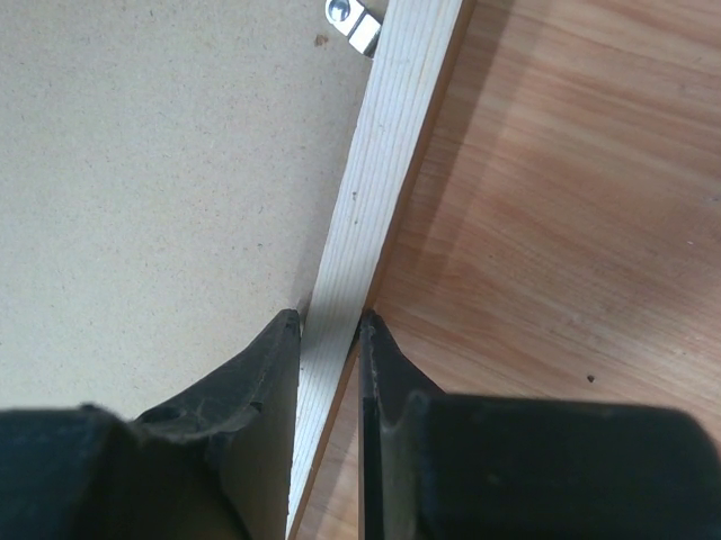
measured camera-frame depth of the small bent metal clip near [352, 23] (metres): 0.120
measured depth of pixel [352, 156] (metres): 0.124
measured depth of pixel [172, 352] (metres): 0.187
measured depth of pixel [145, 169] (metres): 0.157
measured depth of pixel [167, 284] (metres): 0.174
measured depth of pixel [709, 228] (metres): 0.117
